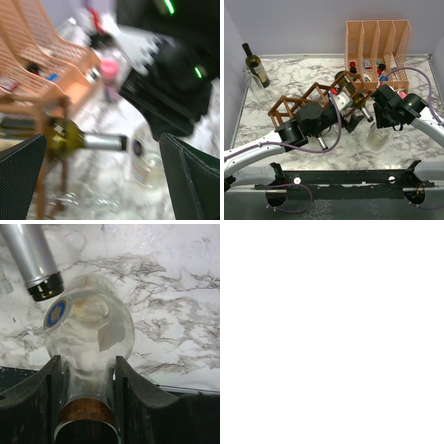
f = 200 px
- How far do you reckon the spot at pixel (16, 391) is from the spot at pixel (14, 275)?
A: 0.255 m
B: 0.176 m
C: 0.122 m
- A
- Is the spot at pixel (73, 399) farther from the camera than the spot at pixel (92, 251)?
A: Yes
B: No
- B
- distance from camera to the spot at pixel (57, 383)?
A: 0.267 m
B: 1.226 m
C: 0.572 m
D: 0.125 m
- D
